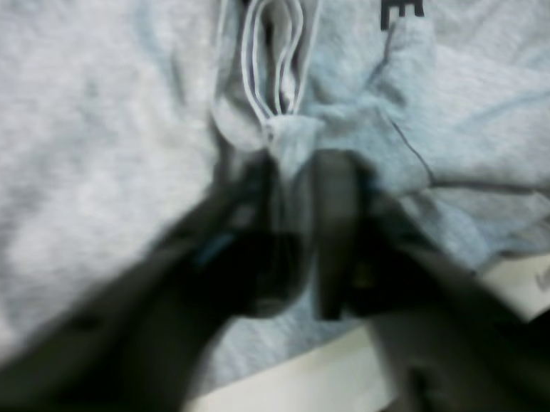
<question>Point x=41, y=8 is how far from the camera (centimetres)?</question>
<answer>Roughly 15.5 centimetres from the viewpoint.</answer>
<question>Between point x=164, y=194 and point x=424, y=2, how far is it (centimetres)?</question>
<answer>20.3 centimetres</answer>
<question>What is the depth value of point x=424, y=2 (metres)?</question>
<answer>It's roughly 0.236 metres from the lens.</answer>
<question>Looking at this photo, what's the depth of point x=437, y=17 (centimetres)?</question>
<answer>That's 23.9 centimetres.</answer>
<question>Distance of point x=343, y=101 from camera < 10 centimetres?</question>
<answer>No</answer>
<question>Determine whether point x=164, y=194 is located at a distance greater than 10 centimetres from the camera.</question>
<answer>Yes</answer>
